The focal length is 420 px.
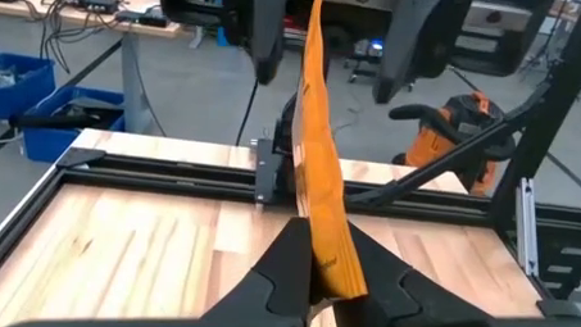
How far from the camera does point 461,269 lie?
0.622 meters

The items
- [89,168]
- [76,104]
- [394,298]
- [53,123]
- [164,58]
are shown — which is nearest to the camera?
[394,298]

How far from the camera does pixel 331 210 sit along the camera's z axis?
76mm

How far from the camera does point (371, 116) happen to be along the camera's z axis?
10.901ft

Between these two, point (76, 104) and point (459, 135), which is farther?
point (76, 104)

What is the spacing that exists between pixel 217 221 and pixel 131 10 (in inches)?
61.31

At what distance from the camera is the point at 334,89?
12.418 feet

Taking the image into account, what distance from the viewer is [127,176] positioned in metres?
0.664

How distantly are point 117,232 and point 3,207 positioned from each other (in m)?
1.581

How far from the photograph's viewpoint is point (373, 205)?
0.699 metres

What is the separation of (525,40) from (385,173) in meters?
0.643

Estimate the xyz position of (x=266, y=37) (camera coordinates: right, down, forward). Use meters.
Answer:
(-0.009, -0.046, 0.152)

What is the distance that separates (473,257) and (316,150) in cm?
65.5

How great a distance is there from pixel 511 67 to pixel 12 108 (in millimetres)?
2722

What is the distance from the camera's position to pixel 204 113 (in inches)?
115.36

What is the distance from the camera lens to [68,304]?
1.503 feet

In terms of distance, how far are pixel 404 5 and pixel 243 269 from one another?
1.475ft

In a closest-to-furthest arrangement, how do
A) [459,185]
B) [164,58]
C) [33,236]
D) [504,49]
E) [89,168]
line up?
[504,49] < [33,236] < [89,168] < [459,185] < [164,58]

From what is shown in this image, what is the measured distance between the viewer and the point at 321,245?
0.258ft

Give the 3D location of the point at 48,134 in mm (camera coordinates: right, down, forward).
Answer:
(-1209, -147, 2035)

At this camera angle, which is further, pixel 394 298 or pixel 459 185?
pixel 459 185

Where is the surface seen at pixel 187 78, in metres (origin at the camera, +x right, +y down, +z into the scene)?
(-0.855, -0.702, 3.439)
